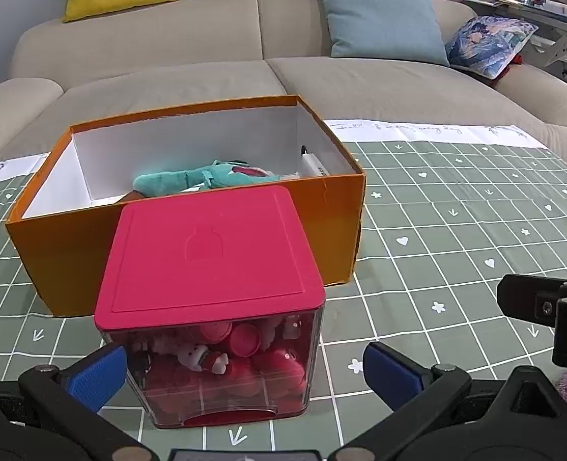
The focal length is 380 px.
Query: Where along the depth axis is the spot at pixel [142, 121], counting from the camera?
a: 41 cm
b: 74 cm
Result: a
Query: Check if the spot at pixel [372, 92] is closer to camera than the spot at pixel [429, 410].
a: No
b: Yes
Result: a
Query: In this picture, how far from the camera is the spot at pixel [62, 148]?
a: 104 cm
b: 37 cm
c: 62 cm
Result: b
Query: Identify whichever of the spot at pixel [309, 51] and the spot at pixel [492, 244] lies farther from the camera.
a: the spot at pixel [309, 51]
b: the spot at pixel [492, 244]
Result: a
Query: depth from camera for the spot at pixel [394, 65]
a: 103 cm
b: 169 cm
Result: a
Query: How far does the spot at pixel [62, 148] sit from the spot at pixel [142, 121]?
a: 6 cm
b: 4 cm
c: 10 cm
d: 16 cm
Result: c
